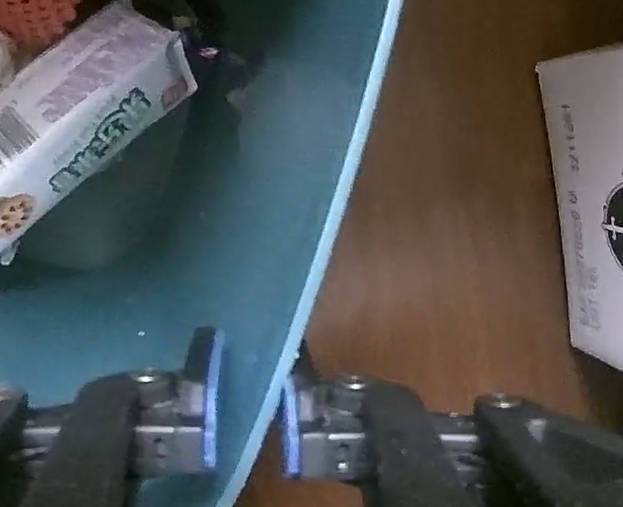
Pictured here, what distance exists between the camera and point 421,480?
0.072m

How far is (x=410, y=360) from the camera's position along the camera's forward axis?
0.377 meters

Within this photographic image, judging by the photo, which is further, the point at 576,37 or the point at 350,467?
the point at 576,37

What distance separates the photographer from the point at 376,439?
83 mm

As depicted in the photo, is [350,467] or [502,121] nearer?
[350,467]

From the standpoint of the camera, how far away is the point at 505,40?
0.355 meters

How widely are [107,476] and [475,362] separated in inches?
13.44

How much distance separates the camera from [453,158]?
36.0 centimetres

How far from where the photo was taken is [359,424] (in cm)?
9.4

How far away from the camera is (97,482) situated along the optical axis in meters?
0.067

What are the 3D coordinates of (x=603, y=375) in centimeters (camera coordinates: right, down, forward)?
(19.1, 8.3, 40.8)

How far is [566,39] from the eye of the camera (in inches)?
14.31

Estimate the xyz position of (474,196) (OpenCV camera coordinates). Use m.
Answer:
(0.091, -0.030, 0.367)

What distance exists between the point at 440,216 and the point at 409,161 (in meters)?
0.035

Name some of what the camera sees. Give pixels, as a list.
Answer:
- teal bin [385, 7]

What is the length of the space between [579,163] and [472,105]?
67 millimetres
